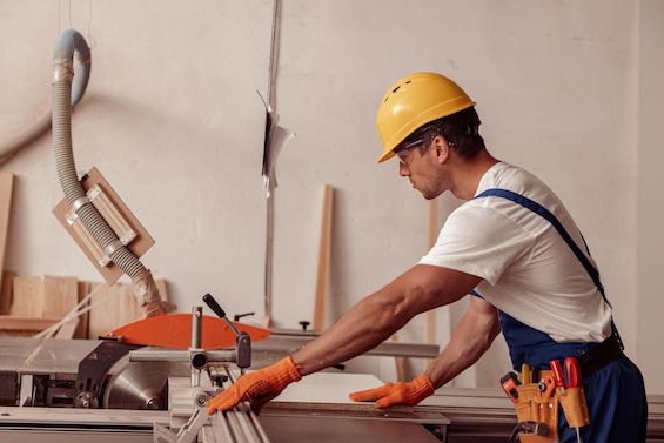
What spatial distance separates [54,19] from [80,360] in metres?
2.21

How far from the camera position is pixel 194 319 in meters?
2.19

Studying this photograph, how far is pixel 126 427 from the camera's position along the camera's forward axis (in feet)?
7.53

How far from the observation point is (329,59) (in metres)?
4.41

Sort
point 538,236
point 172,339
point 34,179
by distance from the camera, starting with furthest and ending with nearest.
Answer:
point 34,179, point 172,339, point 538,236

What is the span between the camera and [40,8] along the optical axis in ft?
13.8

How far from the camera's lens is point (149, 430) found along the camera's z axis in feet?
7.59

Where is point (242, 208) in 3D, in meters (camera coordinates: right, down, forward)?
(-0.48, -0.07, 4.29)

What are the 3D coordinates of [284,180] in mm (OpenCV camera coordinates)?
(-253, -222, 4345)

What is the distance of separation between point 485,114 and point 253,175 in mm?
1351

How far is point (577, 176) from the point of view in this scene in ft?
15.1

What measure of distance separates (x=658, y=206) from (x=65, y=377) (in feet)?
11.1

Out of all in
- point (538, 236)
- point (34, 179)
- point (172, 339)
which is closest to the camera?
point (538, 236)

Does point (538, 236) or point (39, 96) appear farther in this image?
point (39, 96)

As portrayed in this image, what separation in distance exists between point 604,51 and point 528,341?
3324 millimetres

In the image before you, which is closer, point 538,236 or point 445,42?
point 538,236

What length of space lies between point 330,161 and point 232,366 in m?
1.92

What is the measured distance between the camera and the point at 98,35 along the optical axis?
421cm

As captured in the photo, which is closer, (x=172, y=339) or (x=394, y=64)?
(x=172, y=339)

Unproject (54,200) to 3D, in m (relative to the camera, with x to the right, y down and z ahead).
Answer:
(-1.42, -0.11, 4.13)

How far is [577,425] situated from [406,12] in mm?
3224

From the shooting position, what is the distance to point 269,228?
14.1 feet

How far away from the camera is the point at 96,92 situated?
165 inches
